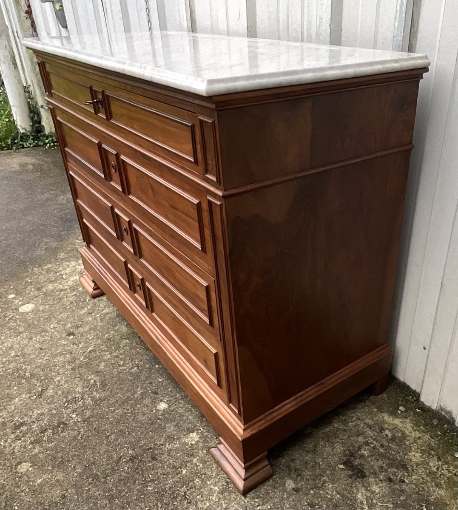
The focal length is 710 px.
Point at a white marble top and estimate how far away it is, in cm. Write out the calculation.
Position in the image: (223, 59)
Edge pixels: (27, 46), (428, 65)
Size in pixels = √((428 - 27)² + (65 - 46)²) = 401 px
Actual size ≈ 99.4 cm
Depth = focal length × actual size / size in pixels = 710 × 99.4 / 401 = 176.0 cm
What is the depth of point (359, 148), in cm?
176.7
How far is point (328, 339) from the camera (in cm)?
203.4
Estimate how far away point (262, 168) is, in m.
1.640
